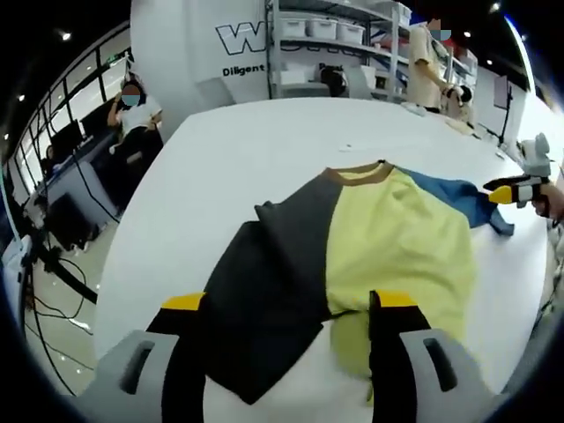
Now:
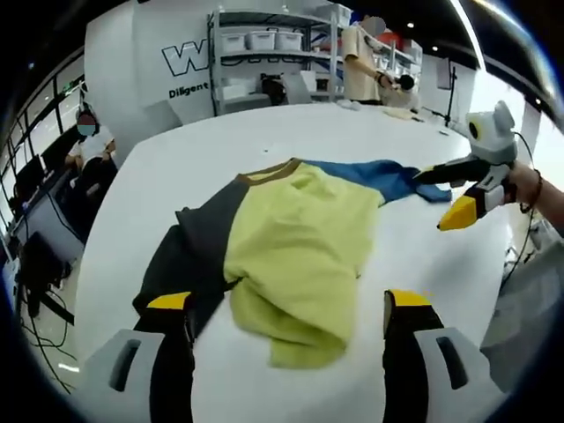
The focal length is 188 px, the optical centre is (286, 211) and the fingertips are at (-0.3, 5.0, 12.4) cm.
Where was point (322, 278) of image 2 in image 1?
[444, 320]
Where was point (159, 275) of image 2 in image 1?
[232, 282]
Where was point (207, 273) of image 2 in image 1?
[302, 292]
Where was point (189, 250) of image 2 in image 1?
[276, 258]
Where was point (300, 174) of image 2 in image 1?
[396, 182]
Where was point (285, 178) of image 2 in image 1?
[380, 184]
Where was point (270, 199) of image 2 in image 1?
[370, 208]
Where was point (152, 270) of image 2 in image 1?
[222, 275]
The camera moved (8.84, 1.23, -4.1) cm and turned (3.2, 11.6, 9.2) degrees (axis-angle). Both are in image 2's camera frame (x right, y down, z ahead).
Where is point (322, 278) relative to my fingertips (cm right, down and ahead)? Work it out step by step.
Match in image 1: (444, 320)
Lens distortion: too large to triangulate
Depth ≈ 15.2 cm
Right of the camera ≈ 3.1 cm
Down from the camera ≈ 5.8 cm
Offset = (right, down, depth) - fingertips = (3.1, 5.8, 15.2) - (-0.3, 5.0, 12.4) = (3.4, 0.8, 2.8) cm
Between the fingers? no
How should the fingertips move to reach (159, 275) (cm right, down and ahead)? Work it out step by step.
Match in image 1: (232, 282)
Lens distortion: too large to triangulate
Depth ≈ 18.5 cm
Right of the camera ≈ -15.8 cm
Down from the camera ≈ 8.0 cm
Offset = (right, down, depth) - fingertips = (-15.8, 8.0, 18.5) - (-0.3, 5.0, 12.4) = (-15.5, 3.0, 6.1) cm
Between the fingers? no
